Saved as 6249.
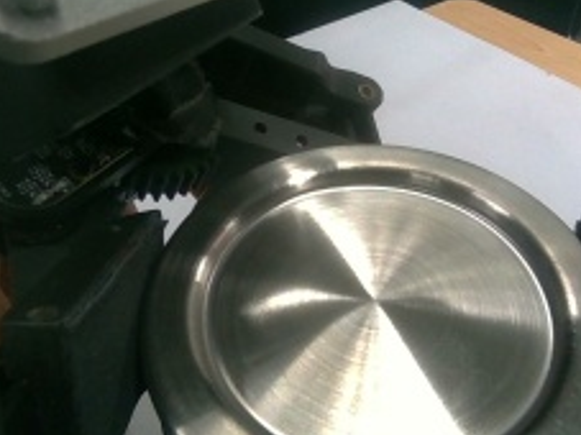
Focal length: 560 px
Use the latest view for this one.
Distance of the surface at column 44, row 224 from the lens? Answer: 9.8 cm
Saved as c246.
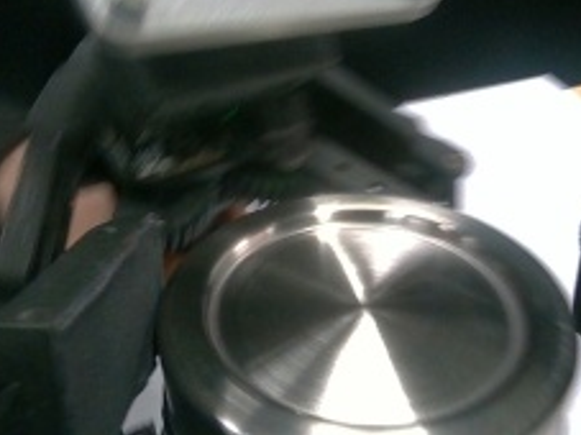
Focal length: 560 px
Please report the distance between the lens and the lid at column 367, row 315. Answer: 8.3 cm
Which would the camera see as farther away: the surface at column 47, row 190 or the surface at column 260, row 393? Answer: the surface at column 47, row 190
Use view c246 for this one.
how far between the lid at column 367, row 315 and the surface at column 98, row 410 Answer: 3.9 cm
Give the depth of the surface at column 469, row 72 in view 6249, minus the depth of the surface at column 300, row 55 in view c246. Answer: 36.4 cm
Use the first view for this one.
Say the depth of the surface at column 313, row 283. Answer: 8.1 cm
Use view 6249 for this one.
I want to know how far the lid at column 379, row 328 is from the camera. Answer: 7.7 cm
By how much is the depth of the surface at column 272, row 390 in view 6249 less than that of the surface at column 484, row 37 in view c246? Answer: 98.7 cm
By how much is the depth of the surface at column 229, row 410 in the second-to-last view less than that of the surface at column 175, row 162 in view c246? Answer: 5.5 cm
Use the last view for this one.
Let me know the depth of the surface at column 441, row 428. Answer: 6.9 cm
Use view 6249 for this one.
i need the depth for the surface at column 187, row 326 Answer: 7.6 cm
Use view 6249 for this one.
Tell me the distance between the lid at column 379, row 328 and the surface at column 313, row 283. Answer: 1.2 cm
